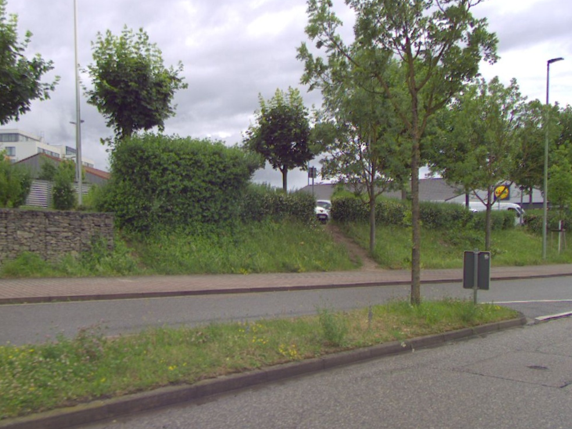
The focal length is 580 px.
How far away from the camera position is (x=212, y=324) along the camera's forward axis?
7.57 meters

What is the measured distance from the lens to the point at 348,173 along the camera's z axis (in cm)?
2379

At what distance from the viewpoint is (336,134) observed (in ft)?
71.1

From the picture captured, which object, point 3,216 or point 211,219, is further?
point 211,219

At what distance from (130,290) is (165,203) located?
6.31 meters

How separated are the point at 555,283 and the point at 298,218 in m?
9.10

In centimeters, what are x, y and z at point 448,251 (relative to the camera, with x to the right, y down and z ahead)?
(753, 172, 2872)

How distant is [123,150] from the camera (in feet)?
56.8

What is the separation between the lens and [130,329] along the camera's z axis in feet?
24.2

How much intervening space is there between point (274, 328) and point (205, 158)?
36.9 feet

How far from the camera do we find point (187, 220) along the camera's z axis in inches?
705

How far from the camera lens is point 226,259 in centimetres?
1729

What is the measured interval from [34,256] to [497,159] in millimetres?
25260

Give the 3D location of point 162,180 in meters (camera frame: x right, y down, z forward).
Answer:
(-3.72, -0.99, 17.04)

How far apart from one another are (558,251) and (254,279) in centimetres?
2442

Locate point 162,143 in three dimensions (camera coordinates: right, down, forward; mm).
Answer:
(-3697, -2076, 17046)

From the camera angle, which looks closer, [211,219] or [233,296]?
[233,296]

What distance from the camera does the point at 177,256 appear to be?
52.6 ft

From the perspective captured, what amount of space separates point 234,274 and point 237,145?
5752mm

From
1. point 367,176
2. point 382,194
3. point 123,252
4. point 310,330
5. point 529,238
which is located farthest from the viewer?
point 529,238

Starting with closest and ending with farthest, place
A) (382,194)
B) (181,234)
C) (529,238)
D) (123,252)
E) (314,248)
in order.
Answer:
1. (123,252)
2. (181,234)
3. (314,248)
4. (382,194)
5. (529,238)

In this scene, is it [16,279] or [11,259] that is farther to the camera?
[11,259]

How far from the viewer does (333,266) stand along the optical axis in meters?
20.2
